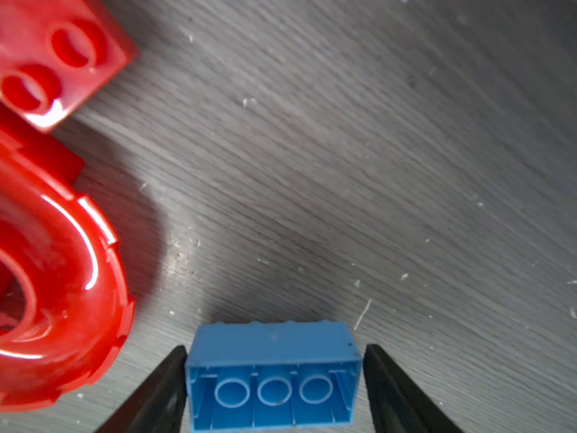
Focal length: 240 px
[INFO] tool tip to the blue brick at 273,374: 0.012 meters
